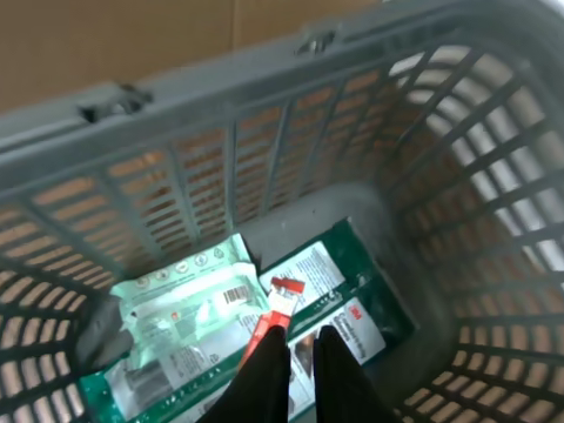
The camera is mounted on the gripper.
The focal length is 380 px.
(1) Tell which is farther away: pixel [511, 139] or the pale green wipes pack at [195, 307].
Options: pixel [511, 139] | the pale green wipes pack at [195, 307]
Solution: the pale green wipes pack at [195, 307]
